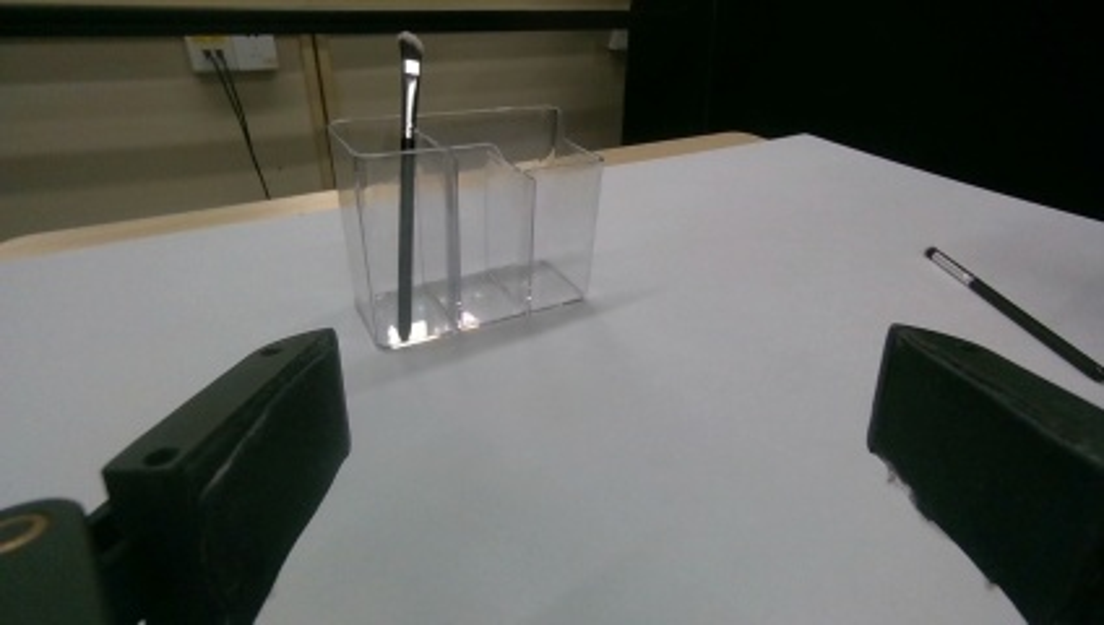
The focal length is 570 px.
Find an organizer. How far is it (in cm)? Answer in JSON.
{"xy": [509, 180], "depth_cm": 27.2}
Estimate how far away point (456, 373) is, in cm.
27.8
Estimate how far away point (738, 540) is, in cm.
20.7
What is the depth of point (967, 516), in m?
0.07
